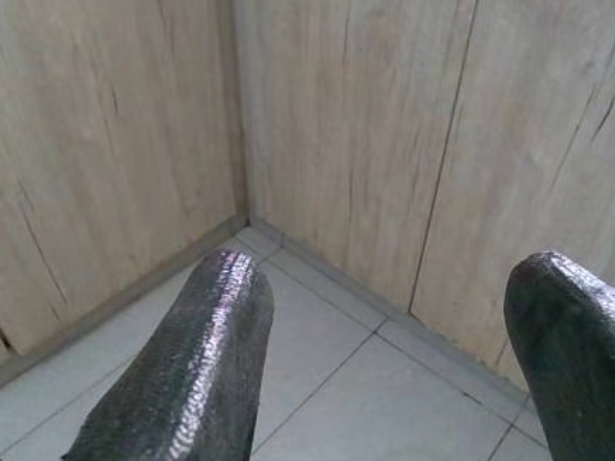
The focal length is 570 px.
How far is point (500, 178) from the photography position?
74.4 centimetres

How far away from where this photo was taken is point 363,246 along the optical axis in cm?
104.2

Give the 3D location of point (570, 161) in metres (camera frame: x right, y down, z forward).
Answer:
(0.311, -0.082, 0.656)

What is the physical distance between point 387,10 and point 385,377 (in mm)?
580

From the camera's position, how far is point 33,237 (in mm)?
865

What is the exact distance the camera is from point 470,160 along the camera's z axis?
764 millimetres

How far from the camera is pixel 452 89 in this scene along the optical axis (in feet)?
2.382

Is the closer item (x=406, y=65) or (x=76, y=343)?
(x=406, y=65)

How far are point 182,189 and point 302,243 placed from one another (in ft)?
0.894

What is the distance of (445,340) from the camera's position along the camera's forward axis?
1.004 meters

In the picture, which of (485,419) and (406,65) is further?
(485,419)

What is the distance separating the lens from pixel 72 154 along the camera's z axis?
845mm

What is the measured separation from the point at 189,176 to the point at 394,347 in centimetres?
47.3

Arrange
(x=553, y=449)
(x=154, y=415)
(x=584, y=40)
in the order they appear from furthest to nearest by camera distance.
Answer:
(x=584, y=40) → (x=553, y=449) → (x=154, y=415)

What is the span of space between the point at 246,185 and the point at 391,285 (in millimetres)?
357

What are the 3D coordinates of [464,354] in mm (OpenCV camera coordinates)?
(278, 218, 992)

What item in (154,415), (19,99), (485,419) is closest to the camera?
(154,415)

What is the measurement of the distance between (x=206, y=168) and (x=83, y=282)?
28.6cm

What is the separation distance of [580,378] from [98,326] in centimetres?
105.3

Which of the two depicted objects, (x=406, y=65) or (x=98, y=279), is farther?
(x=98, y=279)

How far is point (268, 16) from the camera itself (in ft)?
2.961

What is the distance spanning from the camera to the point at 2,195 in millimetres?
800

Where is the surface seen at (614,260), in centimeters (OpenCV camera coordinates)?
(37.9, 3.7, 68.3)
